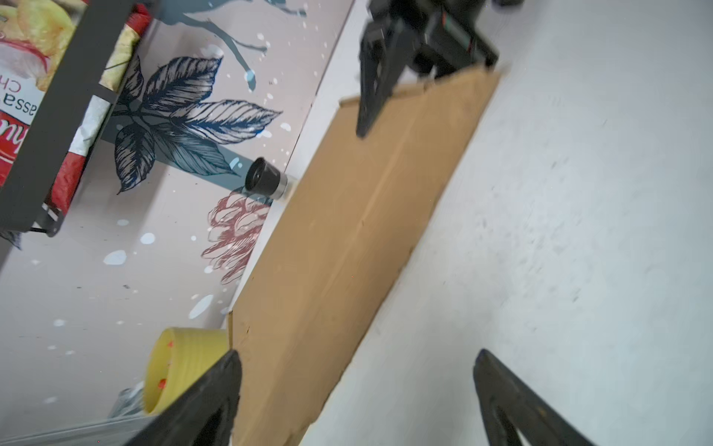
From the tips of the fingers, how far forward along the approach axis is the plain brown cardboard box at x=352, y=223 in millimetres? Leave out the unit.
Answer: 83
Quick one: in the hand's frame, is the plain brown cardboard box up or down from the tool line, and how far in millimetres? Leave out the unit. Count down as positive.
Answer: -11
